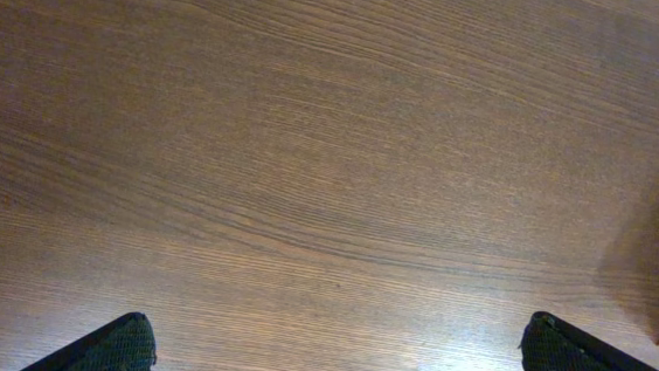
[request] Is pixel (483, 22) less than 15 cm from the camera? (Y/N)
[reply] N
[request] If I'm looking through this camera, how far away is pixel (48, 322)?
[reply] 29.3 cm
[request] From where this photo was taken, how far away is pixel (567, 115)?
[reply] 34.0 cm
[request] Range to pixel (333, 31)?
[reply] 31.0 cm
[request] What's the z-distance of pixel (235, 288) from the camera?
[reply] 30.9 cm
